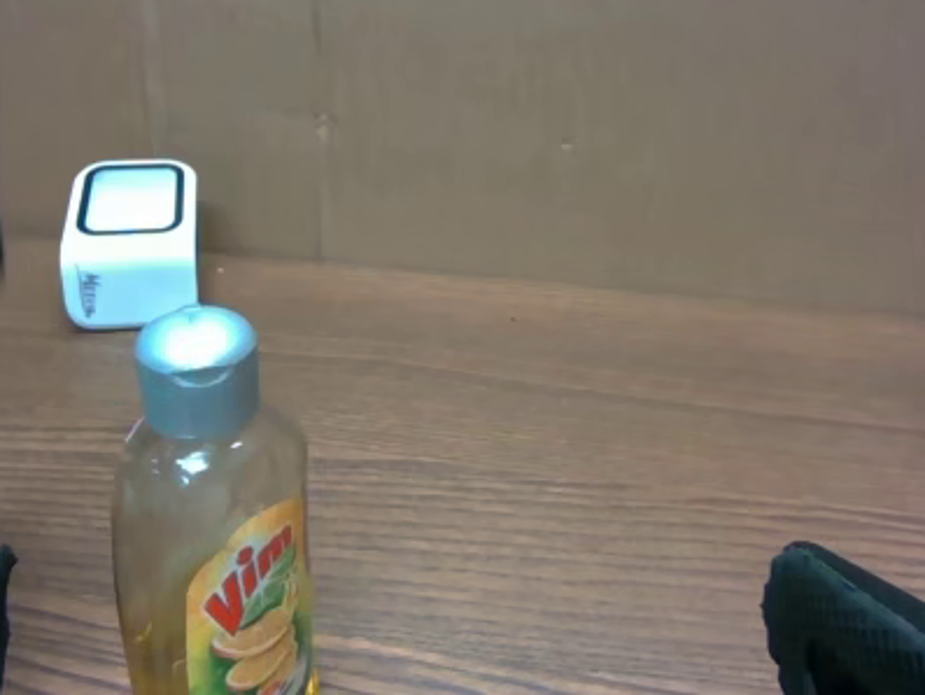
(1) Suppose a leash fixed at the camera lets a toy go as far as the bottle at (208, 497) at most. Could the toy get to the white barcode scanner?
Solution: No
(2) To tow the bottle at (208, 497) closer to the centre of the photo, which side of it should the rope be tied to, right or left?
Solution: Right
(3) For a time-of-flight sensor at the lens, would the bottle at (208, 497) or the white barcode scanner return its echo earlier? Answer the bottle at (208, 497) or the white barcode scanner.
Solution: The bottle
